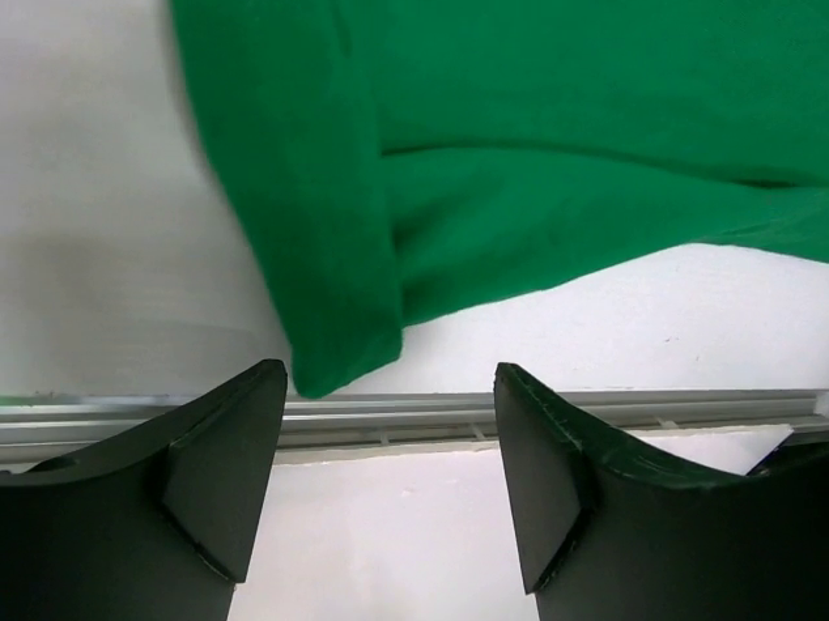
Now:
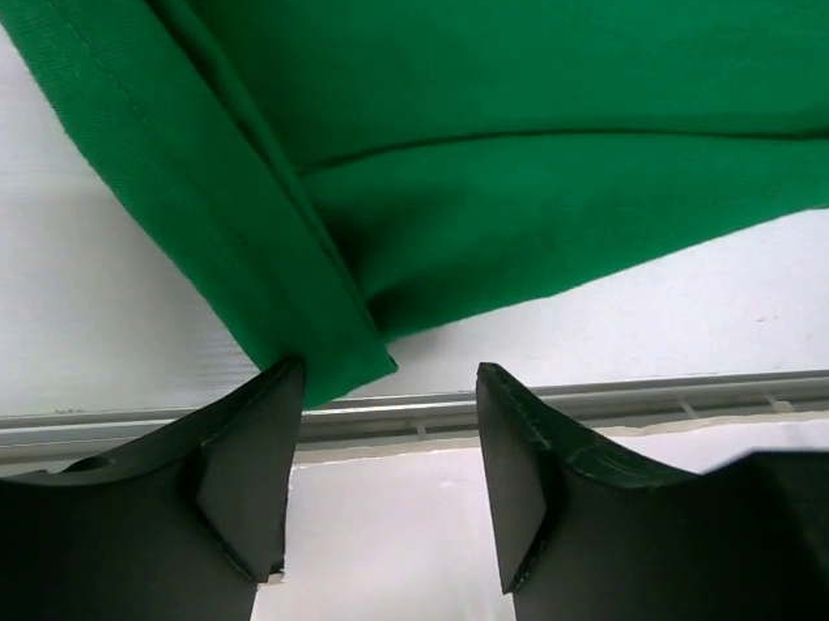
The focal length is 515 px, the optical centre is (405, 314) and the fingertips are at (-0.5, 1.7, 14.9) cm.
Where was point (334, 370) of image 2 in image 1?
[355, 352]
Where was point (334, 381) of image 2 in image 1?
[351, 364]
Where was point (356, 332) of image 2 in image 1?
[388, 312]
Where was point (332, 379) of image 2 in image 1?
[350, 363]
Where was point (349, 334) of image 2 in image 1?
[383, 313]
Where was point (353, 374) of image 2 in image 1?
[367, 358]
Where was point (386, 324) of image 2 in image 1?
[410, 308]
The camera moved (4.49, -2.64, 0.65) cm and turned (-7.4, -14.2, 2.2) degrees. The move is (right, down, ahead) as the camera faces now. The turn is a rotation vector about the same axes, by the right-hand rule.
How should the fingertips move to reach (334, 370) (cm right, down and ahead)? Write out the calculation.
In image 1: (355, 352)
Lens distortion: small
Without the rotation = (355, 352) rotated by (7.4, 14.2, -2.2) degrees = (484, 285)
Shift in x = 484 - 334 = 150 px
Pixels from centre = 484 - 405 = 79 px
Depth = (focal length · move right - pixels from centre · move ahead) / shift = (515 · 4.49 - 79 · 0.65) / 150 = (2312.35 - 51.35) / 150 = 2261 / 150 = 15.1 cm
Right of the camera = (x - centre x) · depth / focal length = (334 - 405) · 15.1 / 515 = -2.1 cm
Down from the camera = (y - centre y) · depth / focal length = (370 - 314) · 15.1 / 515 = 1.6 cm
Offset = (right, down, depth) - fingertips = (-2.1, 1.6, 15.1) - (-0.5, 1.7, 14.9) = (-1.6, -0.1, 0.2) cm
Between the fingers? yes
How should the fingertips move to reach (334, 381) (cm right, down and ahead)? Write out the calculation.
In image 1: (351, 364)
Lens distortion: small
Without the rotation = (351, 364) rotated by (7.4, 14.2, -2.2) degrees = (480, 297)
Shift in x = 480 - 334 = 146 px
Pixels from centre = 480 - 405 = 75 px
Depth = (focal length · move right - pixels from centre · move ahead) / shift = (515 · 4.49 - 75 · 0.65) / 146 = (2312.35 - 48.75) / 146 = 2263.6 / 146 = 15.5 cm
Right of the camera = (x - centre x) · depth / focal length = (334 - 405) · 15.5 / 515 = -2.1 cm
Down from the camera = (y - centre y) · depth / focal length = (381 - 314) · 15.5 / 515 = 2.0 cm
Offset = (right, down, depth) - fingertips = (-2.1, 2.0, 15.5) - (-0.5, 1.7, 14.9) = (-1.6, 0.3, 0.6) cm
Between the fingers? yes
